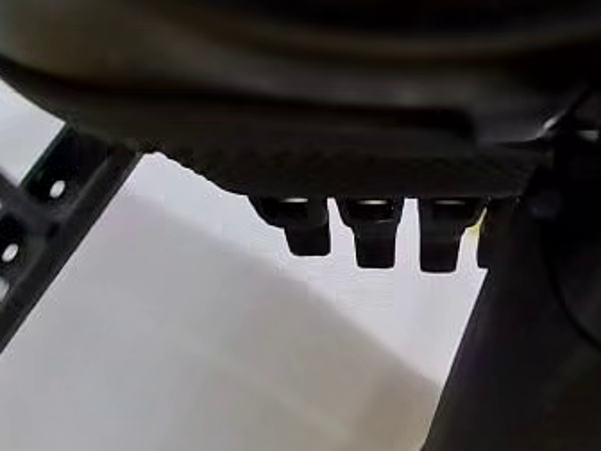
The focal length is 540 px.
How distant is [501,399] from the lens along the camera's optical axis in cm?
6.8

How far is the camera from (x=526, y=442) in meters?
0.07

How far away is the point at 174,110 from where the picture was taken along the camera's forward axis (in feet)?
0.22

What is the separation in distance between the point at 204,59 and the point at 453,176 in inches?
1.32

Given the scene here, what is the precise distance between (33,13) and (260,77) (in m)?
0.02

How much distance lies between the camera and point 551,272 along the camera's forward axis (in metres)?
0.06

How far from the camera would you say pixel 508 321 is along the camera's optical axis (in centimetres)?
6.7

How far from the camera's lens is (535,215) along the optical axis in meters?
0.06

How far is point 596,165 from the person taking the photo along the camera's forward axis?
0.06 m

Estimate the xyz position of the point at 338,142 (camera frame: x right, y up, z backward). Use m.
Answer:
(0.005, 0.010, -0.067)

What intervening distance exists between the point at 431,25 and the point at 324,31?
1.0 centimetres

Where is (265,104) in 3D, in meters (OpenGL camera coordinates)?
(-0.003, 0.013, -0.064)

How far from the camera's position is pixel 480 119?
61 mm

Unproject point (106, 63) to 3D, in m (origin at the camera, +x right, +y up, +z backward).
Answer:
(-0.019, 0.016, -0.064)

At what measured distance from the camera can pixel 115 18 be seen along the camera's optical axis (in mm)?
60
